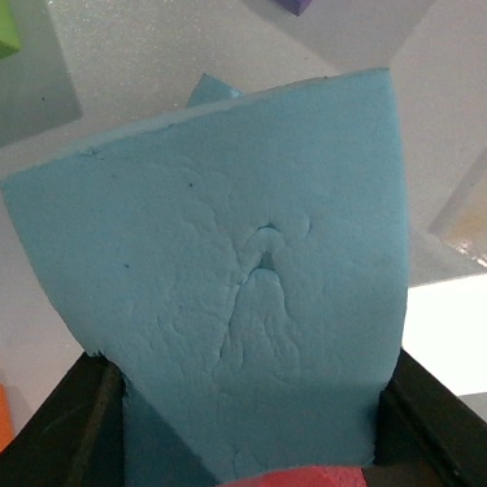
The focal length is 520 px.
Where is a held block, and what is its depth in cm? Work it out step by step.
Location: (238, 275)
Edges: (191, 109), (255, 475)
Size in pixels = √((255 − 191)² + (475 − 109)²) = 372 px
True size ≈ 6.0 cm
Depth = focal length × true size / size in pixels = 520 × 6.0 / 372 = 8.4 cm
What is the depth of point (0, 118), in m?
0.235
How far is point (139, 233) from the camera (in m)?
0.081
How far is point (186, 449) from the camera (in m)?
0.086
